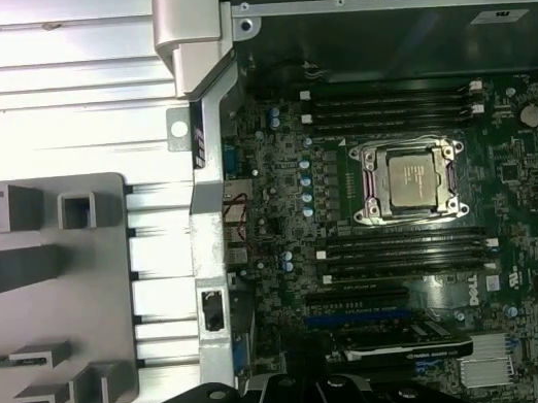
the silver processor chip near (x=413, y=177) depth estimate: 14 inches
